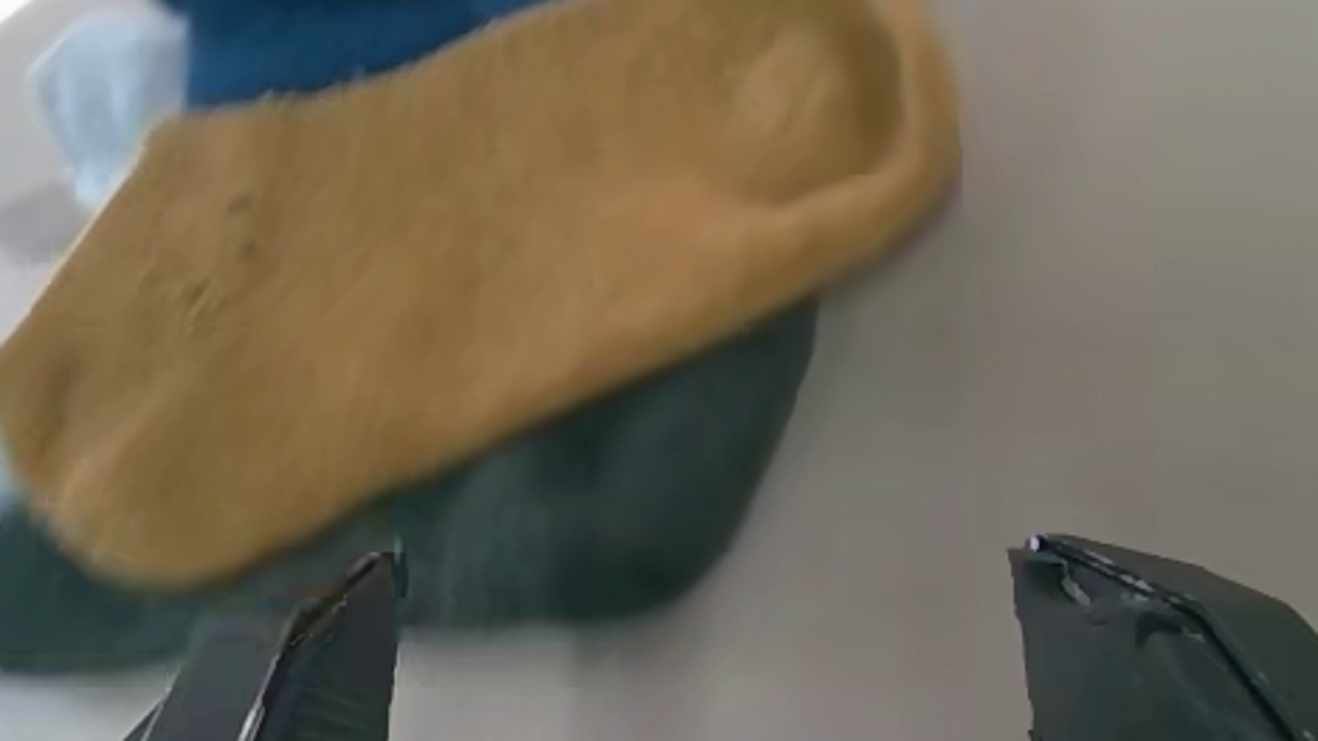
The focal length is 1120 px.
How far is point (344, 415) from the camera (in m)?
0.181
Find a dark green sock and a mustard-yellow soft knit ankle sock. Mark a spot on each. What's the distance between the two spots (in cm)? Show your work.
Dark green sock: pixel (595, 517), depth: about 16.0 cm
Mustard-yellow soft knit ankle sock: pixel (330, 291), depth: about 19.3 cm
Gap in the image plane: about 5.9 cm
Depth gap = 19.3 - 16.0 = 3.3 cm
Distance = sqrt(gap in the image plane^2 + depth gap^2) = sqrt(5.9^2 + 3.3^2) = 6.8 cm
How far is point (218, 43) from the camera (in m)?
0.230
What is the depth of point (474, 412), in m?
0.169
